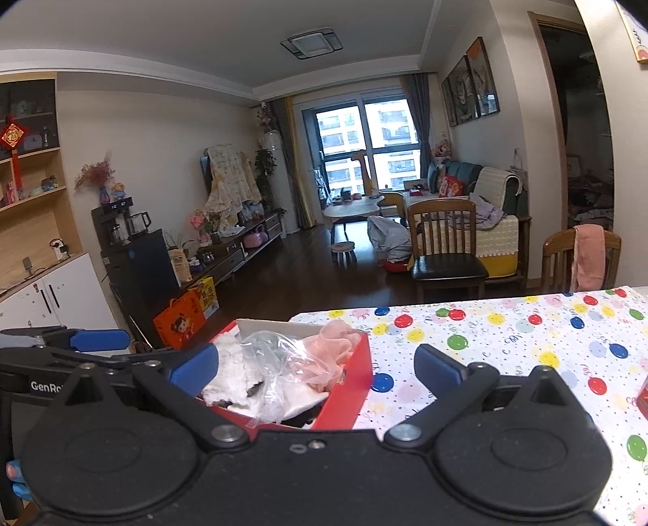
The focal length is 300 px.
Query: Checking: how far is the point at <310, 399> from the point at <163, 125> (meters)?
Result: The distance is about 3.28m.
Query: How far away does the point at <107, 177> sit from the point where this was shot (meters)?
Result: Its depth is about 1.89m.
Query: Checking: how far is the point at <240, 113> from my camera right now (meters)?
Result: 4.18m, roughly.
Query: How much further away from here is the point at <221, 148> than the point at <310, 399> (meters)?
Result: Roughly 3.16m.
